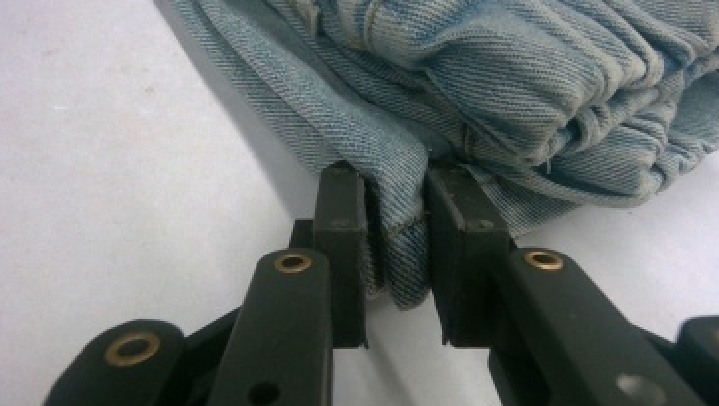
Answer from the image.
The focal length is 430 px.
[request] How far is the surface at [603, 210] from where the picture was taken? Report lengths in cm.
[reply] Roughly 13.6 centimeters.
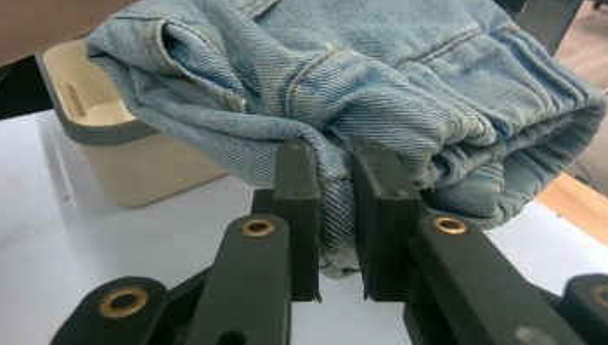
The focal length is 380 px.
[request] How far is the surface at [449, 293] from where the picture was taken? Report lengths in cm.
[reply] Roughly 6.1 centimeters.
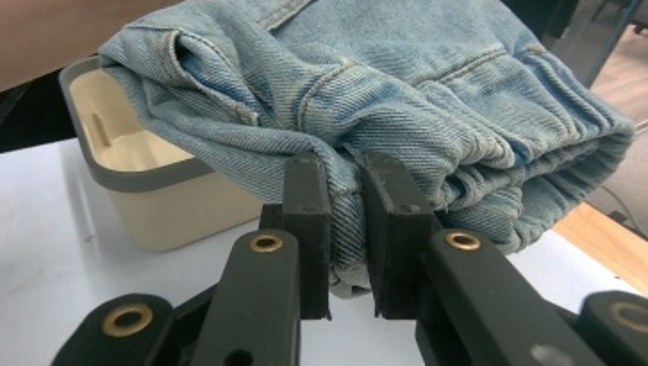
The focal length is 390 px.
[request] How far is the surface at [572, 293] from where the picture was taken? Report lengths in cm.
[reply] Roughly 31.5 centimeters.
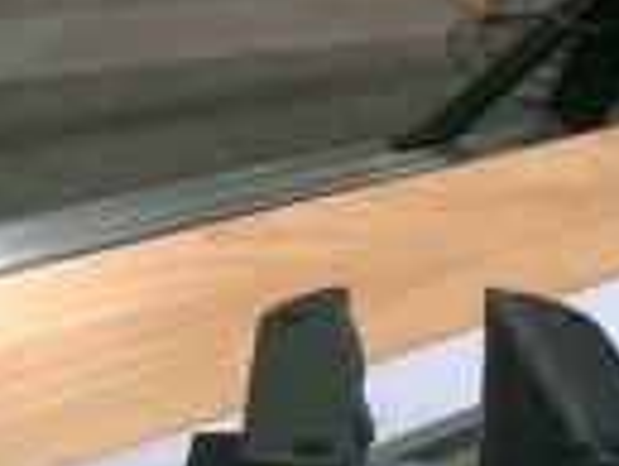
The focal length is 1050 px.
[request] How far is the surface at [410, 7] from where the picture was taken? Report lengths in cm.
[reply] Roughly 206.6 centimeters.
